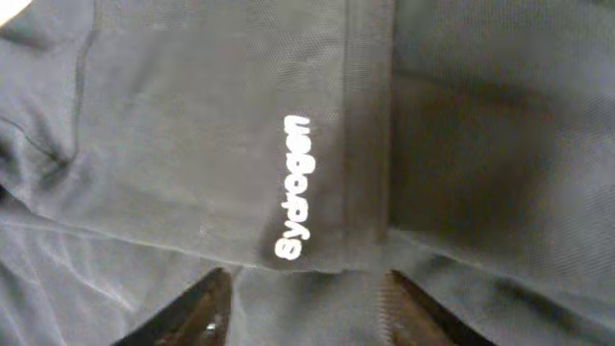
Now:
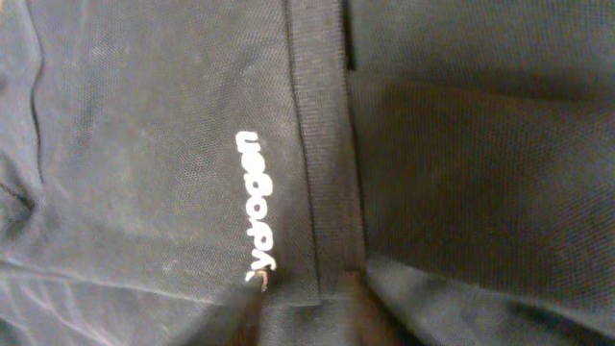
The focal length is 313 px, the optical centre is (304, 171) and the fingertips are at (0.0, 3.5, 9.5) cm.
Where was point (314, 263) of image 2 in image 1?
[343, 236]
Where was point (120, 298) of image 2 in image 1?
[141, 257]
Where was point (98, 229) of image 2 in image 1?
[133, 191]
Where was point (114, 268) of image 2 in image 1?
[146, 228]
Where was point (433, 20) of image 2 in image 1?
[467, 39]
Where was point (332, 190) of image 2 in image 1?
[366, 175]
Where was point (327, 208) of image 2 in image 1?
[360, 189]
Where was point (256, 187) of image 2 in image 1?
[297, 166]
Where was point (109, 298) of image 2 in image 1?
[129, 256]
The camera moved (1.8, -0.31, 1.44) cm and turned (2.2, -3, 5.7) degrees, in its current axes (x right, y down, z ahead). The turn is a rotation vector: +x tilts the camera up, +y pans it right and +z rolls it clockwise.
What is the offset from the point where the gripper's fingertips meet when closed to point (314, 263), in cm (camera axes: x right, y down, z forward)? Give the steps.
In image 1: (343, 236)
Lens distortion: small
Corrected for the turn = (343, 236) rotated by (-2.2, 3, -5.7) degrees = (367, 244)
Parallax in x = 367 − 314 = 53 px
Pixels from centre = 367 − 304 = 63 px
Depth = (focal length × move right − pixels from centre × move ahead) ÷ parallax = (313 × 1.8 − 63 × 1.44) ÷ 53 = (563.4 − 90.72) ÷ 53 = 472.68 ÷ 53 = 8.9 cm
Right of the camera = (x − centre x) × depth ÷ focal length = (314 − 304) × 8.9 ÷ 313 = 0.3 cm
Down from the camera = (y − centre y) × depth ÷ focal length = (263 − 171) × 8.9 ÷ 313 = 2.6 cm
Offset = (right, down, depth) − fingertips = (0.3, 2.6, 8.9) − (0.0, 3.5, 9.5) = (0.3, -0.9, -0.6) cm
Between the fingers? maybe
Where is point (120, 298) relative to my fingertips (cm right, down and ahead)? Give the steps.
In image 1: (141, 257)
Lens distortion: small
Corrected for the turn = (141, 257) rotated by (-2.2, 3, -5.7) degrees = (169, 283)
Parallax in x = 169 − 120 = 49 px
Pixels from centre = 169 − 304 = -135 px
Depth = (focal length × move right − pixels from centre × move ahead) ÷ parallax = (313 × 1.8 − (-135) × 1.44) ÷ 49 = (563.4 − (-194.4)) ÷ 49 = 757.8 ÷ 49 = 15.5 cm
Right of the camera ≈ -9.3 cm
Down from the camera ≈ 6.3 cm
Offset = (right, down, depth) − fingertips = (-9.3, 6.3, 15.5) − (0.0, 3.5, 9.5) = (-9.3, 2.8, 6.0) cm
Between the fingers? no
